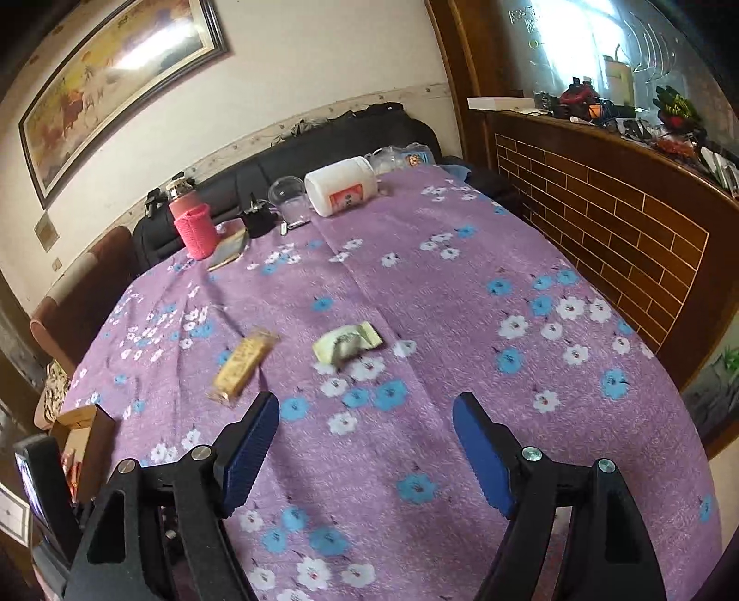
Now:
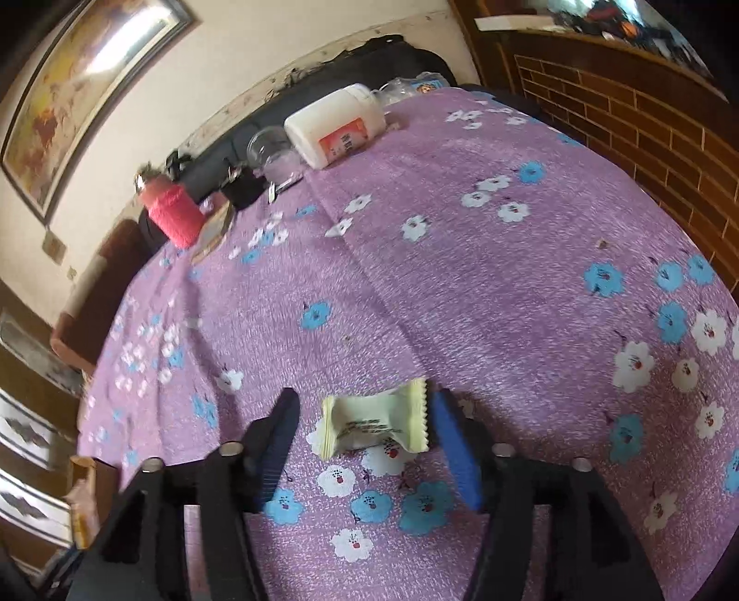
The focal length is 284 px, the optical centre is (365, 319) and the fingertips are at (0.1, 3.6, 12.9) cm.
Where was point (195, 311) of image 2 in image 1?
[219, 301]
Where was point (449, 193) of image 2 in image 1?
[413, 241]
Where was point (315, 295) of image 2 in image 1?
[322, 293]
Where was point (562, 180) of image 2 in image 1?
[484, 236]
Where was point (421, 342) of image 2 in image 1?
[388, 316]
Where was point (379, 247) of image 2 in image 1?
[366, 269]
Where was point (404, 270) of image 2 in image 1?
[381, 281]
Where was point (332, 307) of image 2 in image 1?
[334, 300]
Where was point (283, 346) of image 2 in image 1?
[300, 318]
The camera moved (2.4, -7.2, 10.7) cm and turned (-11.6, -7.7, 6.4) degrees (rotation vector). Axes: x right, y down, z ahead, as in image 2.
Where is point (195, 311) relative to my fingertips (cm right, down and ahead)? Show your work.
Same point in image 1: (219, 301)
Lens distortion: too large to triangulate
Depth by eye: about 27.1 cm
Right of the camera: about -18.6 cm
Down from the camera: about -0.8 cm
From the fingertips = (right, down, depth) - fingertips = (-18.6, -0.8, 27.1) - (0.1, 3.6, 12.9) = (-18.7, -4.4, 14.2) cm
Would closing now pinch that exact spot? no
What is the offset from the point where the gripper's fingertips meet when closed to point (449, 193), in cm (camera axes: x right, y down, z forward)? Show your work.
Same point in image 1: (413, 241)
Lens distortion: too large to triangulate
Depth by eye: about 19.5 cm
Right of the camera: about 6.4 cm
Down from the camera: about -9.6 cm
From the fingertips = (right, down, depth) - fingertips = (6.4, -9.6, 19.5) - (0.1, 3.6, 12.9) = (6.3, -13.2, 6.6) cm
Would closing now pinch that exact spot? no
